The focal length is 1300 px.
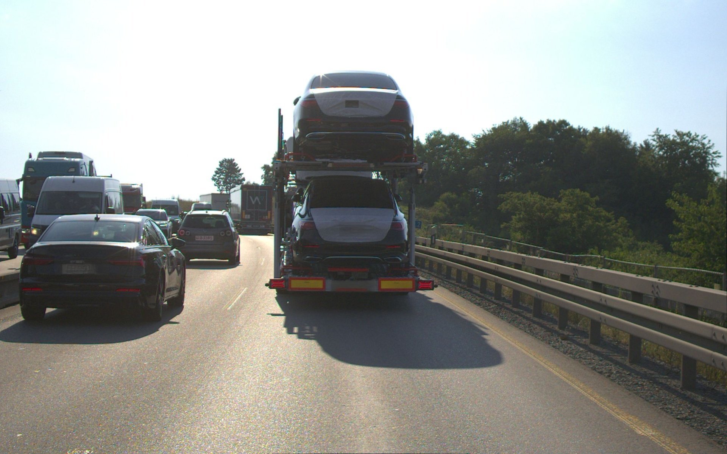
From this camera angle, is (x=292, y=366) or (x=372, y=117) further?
(x=372, y=117)

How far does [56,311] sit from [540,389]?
24.2 feet

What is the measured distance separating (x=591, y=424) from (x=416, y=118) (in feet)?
34.1

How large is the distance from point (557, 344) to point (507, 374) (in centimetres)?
321

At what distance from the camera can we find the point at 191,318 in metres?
18.3

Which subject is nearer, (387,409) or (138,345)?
(387,409)

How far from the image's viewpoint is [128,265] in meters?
16.1

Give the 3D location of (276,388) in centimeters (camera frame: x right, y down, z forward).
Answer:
(-74, 143, 1122)

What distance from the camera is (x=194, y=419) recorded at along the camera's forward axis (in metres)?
9.47

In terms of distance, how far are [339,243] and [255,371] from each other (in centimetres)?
702

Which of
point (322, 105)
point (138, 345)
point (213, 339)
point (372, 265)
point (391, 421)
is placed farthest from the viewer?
point (372, 265)

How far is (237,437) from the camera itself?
29.0 ft

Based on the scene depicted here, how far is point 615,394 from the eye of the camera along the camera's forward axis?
11.0 meters

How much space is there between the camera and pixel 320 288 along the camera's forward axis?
19446 millimetres

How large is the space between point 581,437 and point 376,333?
754 centimetres

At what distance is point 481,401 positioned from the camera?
34.5 feet

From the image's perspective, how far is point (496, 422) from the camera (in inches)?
378

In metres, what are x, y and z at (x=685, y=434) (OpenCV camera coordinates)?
(2.25, 1.47, 9.01)

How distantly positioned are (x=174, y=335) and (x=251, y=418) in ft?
21.1

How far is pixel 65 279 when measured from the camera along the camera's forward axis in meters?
16.0

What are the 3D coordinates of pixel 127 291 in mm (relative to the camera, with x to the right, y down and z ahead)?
(-2885, 845, 16024)

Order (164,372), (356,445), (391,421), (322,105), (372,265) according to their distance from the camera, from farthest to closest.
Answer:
(372,265) > (322,105) > (164,372) > (391,421) > (356,445)

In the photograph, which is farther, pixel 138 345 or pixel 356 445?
pixel 138 345
